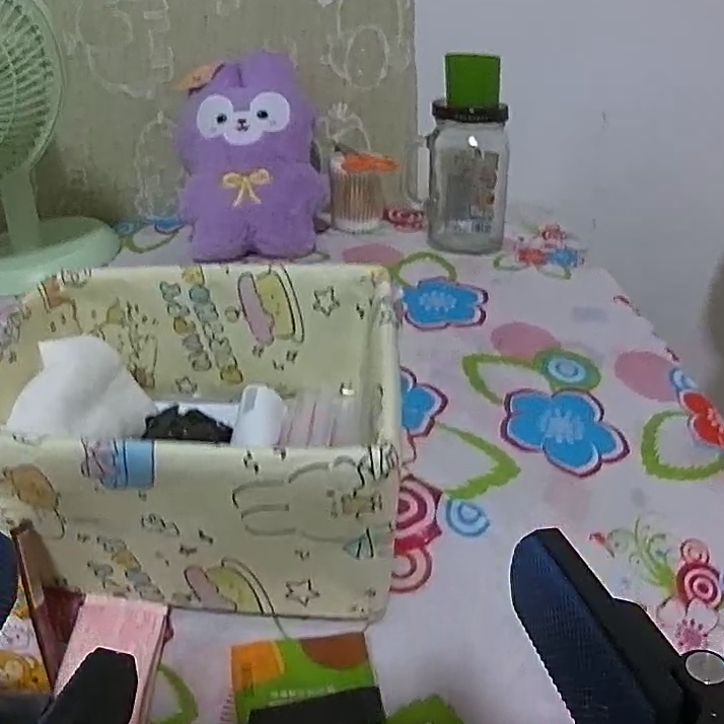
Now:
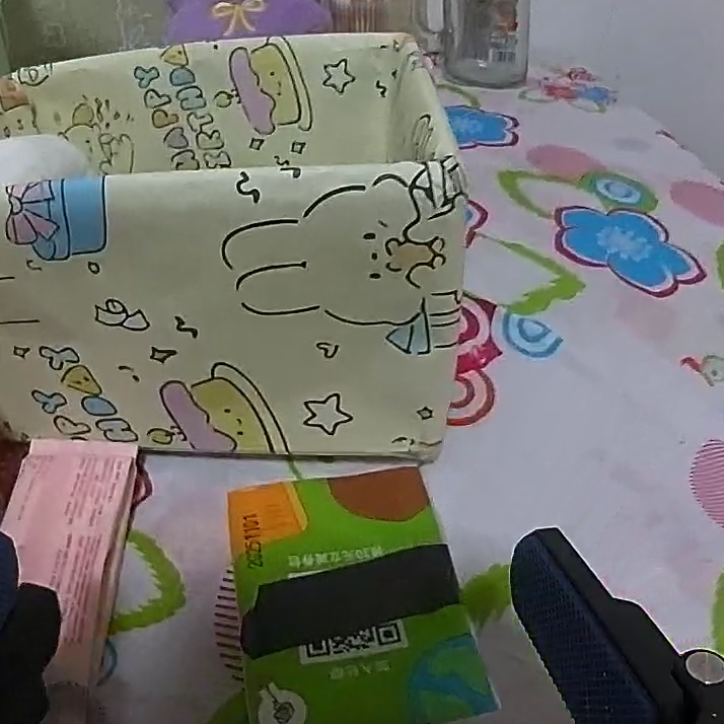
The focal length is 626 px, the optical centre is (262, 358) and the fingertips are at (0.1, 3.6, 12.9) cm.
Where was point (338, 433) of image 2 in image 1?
[309, 603]
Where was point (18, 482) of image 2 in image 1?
[77, 625]
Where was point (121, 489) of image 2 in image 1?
[155, 637]
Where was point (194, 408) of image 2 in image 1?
[207, 583]
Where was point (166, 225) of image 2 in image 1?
[196, 479]
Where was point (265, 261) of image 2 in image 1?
[261, 504]
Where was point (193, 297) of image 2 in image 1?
[211, 520]
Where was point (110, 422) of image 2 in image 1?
[145, 586]
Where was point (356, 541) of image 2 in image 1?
[316, 682]
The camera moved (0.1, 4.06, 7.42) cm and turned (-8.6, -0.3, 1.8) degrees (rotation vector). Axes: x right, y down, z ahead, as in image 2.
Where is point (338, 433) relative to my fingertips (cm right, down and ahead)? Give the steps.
Match in image 1: (309, 603)
Lens distortion: too large to triangulate
Depth by eye ≈ 18.2 cm
Right of the camera = (x − centre x) × depth ÷ focal length = (338 − 262) × 18.2 ÷ 626 = 2.2 cm
Down from the camera = (y − centre y) × depth ÷ focal length = (433 − 358) × 18.2 ÷ 626 = 2.2 cm
From the fingertips = (right, down, depth) − fingertips = (2.2, 2.2, 18.2) − (0.1, 3.6, 12.9) = (2.1, -1.4, 5.3) cm
Between the fingers? no
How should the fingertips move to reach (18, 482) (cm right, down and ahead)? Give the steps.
Match in image 1: (77, 625)
Lens distortion: too large to triangulate
Depth by eye ≈ 18.7 cm
Right of the camera ≈ -7.8 cm
Down from the camera ≈ 4.0 cm
From the fingertips = (right, down, depth) − fingertips = (-7.8, 4.0, 18.7) − (0.1, 3.6, 12.9) = (-7.9, 0.4, 5.8) cm
Between the fingers? no
